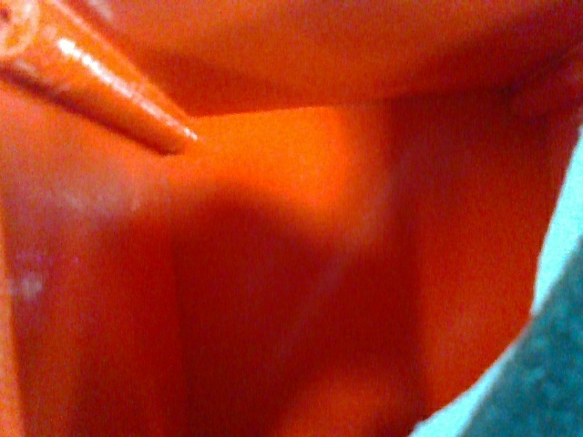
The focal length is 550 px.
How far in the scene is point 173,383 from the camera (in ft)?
0.42

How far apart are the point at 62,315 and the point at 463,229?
0.10 meters

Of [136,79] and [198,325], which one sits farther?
[198,325]

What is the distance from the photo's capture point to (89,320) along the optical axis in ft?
0.28

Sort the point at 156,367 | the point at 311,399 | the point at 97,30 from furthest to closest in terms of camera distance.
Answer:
the point at 311,399 > the point at 156,367 > the point at 97,30

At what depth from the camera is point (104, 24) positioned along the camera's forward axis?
0.07 metres

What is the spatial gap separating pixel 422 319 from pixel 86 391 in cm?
8.3

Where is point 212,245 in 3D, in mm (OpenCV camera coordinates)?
(-20, 6, 136)

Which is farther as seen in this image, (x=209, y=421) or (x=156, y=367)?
(x=209, y=421)

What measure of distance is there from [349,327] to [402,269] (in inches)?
0.77

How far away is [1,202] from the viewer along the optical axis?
63mm

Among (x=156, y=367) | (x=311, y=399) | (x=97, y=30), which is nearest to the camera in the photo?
(x=97, y=30)

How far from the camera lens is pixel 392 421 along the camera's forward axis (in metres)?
0.14

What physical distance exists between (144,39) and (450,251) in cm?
9.0

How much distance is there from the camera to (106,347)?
9.1 centimetres

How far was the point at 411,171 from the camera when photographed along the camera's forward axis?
136 mm

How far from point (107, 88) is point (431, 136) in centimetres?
8.3

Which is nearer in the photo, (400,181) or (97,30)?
(97,30)

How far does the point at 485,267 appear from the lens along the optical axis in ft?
0.45

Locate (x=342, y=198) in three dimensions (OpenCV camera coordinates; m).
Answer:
(0.012, -0.005, 0.136)

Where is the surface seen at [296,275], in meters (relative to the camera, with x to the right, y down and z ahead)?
(0.001, 0.014, 0.137)

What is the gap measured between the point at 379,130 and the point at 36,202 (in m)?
0.09

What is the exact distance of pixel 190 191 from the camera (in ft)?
0.45
